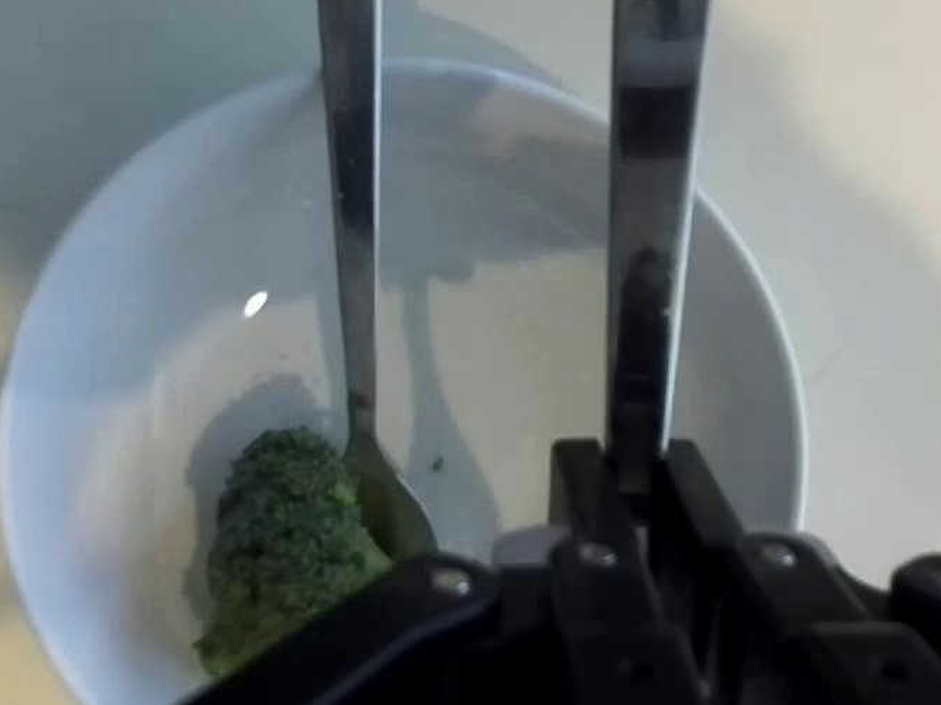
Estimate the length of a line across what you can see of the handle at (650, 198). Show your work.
Actual size ~ 1.2 cm
Edge pixels: (609, 196), (691, 201)
Size in pixels = sqrt((691 - 609)**2 + (201 - 196)**2) = 82 px
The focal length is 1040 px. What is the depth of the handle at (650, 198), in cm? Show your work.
Distance from the camera = focal length * actual size / size in pixels = 1040 * 1.2 / 82 = 15.2 cm
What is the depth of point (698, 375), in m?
0.28
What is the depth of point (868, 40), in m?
0.28
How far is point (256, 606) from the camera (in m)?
0.25
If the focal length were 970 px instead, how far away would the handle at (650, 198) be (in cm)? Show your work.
Distance from the camera = focal length * actual size / size in pixels = 970 * 1.2 / 82 = 14.2 cm
